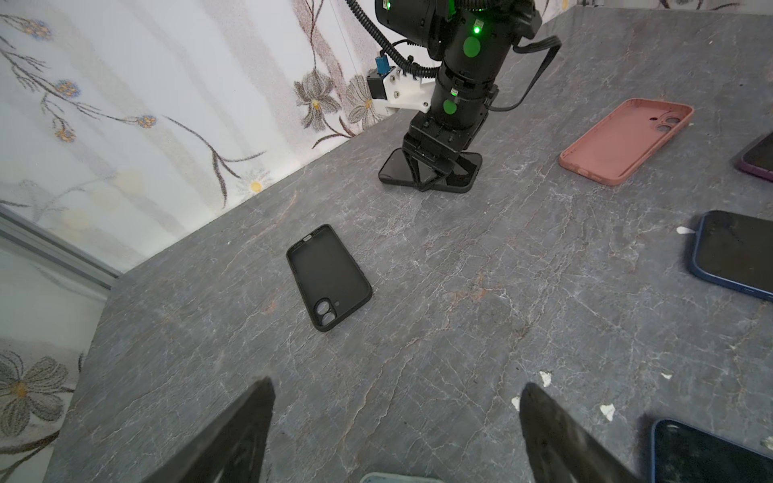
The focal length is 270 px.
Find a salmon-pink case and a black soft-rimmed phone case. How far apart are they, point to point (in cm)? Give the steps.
Salmon-pink case: pixel (605, 156), depth ~ 32.9 cm
Black soft-rimmed phone case: pixel (331, 280), depth ~ 33.7 cm
Offset in the image plane ~ 36.4 cm
Depth offset = 33.7 - 32.9 = 0.8 cm
Straight-line distance = sqrt(offset in the image plane**2 + depth offset**2) = sqrt(36.4**2 + 0.8**2) = 36.4 cm
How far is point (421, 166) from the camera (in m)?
0.390
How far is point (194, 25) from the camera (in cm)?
40.6
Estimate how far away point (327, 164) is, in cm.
51.9
